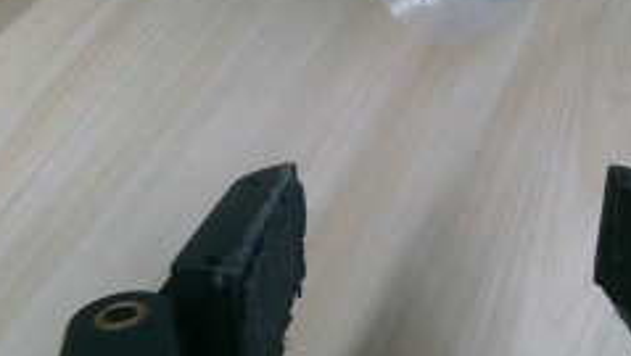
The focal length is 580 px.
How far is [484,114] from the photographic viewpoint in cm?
17.5

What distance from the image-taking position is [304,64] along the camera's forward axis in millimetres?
182

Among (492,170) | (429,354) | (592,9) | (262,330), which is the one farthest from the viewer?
(592,9)

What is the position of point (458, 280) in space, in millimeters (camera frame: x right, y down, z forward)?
(39, 28, 153)

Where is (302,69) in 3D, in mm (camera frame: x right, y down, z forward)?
(-3, -34, 181)

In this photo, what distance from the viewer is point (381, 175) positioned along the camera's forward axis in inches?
6.55

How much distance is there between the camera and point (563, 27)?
191 mm

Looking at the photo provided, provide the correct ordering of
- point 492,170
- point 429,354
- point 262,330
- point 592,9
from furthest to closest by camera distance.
point 592,9 > point 492,170 > point 429,354 > point 262,330

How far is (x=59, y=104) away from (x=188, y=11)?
1.89 inches

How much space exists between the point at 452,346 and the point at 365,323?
23mm

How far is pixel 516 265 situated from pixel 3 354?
130mm

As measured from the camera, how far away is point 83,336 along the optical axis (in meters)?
0.07

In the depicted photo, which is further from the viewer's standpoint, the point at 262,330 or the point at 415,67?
the point at 415,67

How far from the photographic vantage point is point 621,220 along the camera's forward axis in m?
0.09

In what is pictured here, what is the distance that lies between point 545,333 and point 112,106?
0.451 feet

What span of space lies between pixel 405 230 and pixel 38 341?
0.309 feet

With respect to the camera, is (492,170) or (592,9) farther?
(592,9)

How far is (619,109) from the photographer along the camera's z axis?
17.7 cm

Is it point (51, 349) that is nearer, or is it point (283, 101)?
point (51, 349)

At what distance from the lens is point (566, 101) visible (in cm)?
17.8

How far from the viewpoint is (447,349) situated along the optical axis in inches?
5.72

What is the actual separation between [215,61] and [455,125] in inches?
3.01

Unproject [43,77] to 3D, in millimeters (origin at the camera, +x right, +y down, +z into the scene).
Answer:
(-78, -29, 179)
